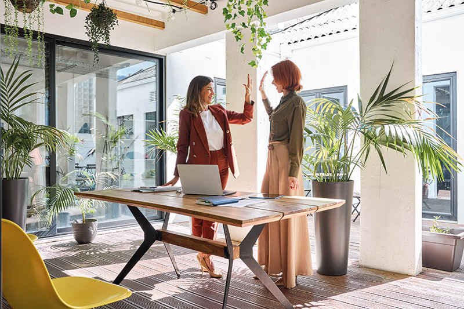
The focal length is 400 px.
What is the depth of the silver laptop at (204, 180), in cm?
253.5
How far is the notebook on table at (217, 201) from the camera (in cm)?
224.2
